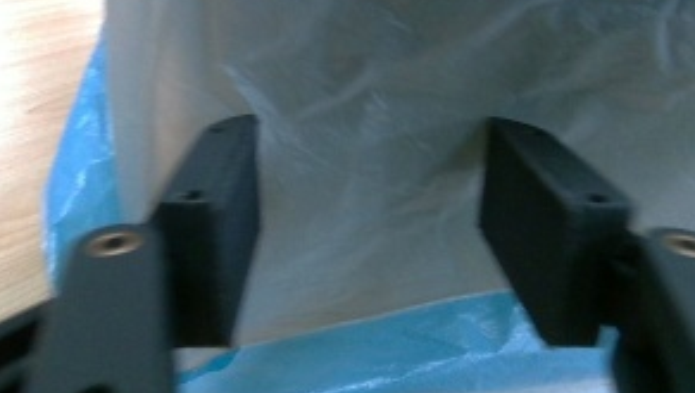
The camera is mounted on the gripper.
What depth would a depth sensor at the camera report for the white bag liner at (410, 67)? Answer: 0.099 m
Is the point at (210, 217) nearer to the camera than the point at (1, 122), or the other way round? Answer: the point at (210, 217)
Give me the range from the camera to the point at (693, 313). Answer: 0.063 m
i need the depth for the point at (179, 194) Answer: 0.079 m
If I drew a straight line from the white bag liner at (410, 67) to the point at (13, 115), how long would it be? Answer: 0.262 m
From where this photo was taken, how far away is the point at (13, 115)? Answer: 0.274 m
What's the camera depth reading for the point at (213, 248)? Answer: 0.079 m
please estimate depth for the point at (674, 203) Answer: 0.133 m
